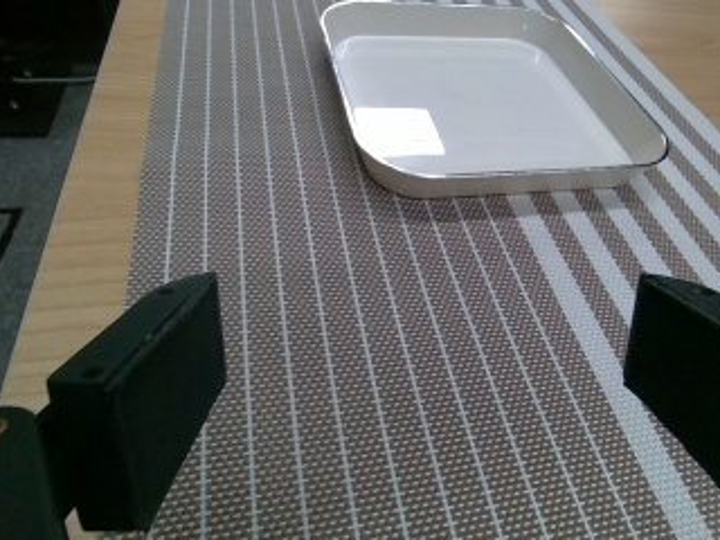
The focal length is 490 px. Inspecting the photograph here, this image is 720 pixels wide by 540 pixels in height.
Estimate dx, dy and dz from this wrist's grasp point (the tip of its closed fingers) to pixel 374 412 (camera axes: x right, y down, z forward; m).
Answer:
(-0.010, 0.035, 0.034)

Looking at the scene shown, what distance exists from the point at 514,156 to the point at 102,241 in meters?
0.18

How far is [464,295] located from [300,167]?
0.292 feet

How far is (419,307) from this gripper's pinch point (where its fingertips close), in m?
0.06

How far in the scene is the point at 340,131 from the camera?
0.23 metres

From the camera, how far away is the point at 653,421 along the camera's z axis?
0.15m

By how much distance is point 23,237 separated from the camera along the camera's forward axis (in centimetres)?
100.1

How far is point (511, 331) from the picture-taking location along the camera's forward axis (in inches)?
6.66

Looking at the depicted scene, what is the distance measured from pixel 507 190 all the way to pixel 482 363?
3.35 inches

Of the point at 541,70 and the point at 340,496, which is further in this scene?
the point at 541,70

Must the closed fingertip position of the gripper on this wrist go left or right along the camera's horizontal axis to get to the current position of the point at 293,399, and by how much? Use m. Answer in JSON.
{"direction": "left", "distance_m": 0.035}

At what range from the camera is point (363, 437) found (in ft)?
0.47

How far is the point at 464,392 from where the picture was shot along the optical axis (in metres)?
0.15

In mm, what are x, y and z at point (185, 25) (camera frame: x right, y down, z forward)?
(-95, -134, 272)

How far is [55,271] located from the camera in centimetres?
16.8

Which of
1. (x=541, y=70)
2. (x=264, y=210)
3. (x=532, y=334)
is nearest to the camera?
(x=532, y=334)

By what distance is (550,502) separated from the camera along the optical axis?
135 millimetres

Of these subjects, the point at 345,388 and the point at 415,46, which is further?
the point at 415,46

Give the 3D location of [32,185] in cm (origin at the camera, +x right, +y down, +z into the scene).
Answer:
(-70.9, -18.3, 108.6)

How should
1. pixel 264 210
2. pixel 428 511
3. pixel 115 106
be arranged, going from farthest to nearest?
pixel 115 106
pixel 264 210
pixel 428 511

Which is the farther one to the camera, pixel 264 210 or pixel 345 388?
pixel 264 210

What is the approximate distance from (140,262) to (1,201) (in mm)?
1118

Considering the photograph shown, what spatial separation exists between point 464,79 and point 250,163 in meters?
0.14

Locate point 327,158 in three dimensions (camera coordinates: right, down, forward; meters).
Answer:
(-0.014, -0.049, 0.216)

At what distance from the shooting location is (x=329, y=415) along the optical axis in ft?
0.48

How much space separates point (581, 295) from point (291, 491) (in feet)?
0.41

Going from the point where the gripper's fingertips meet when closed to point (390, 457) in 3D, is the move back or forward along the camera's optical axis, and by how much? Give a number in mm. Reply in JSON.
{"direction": "forward", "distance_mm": 26}
